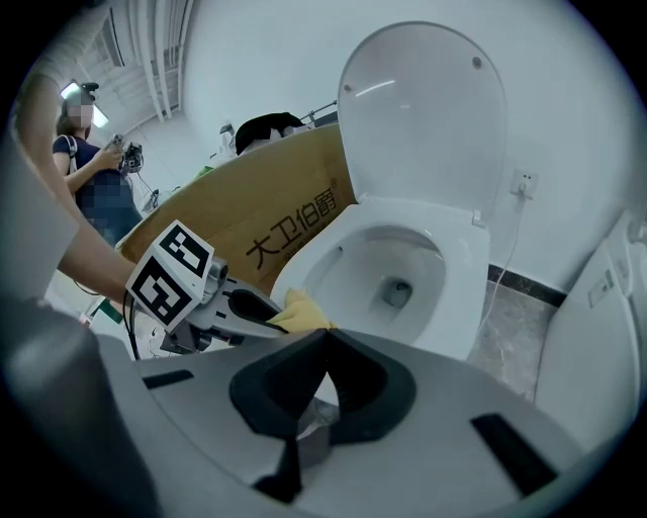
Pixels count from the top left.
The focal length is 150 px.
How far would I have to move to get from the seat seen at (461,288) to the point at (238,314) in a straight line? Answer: 303 mm.
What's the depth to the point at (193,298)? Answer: 101 mm.
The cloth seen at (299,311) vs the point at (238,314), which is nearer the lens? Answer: The point at (238,314).
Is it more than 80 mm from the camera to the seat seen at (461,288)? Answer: Yep.
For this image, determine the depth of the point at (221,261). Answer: 165 mm.
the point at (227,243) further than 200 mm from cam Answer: Yep.
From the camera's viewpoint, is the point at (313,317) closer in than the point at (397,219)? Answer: Yep.
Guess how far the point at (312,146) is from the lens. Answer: 394 mm.
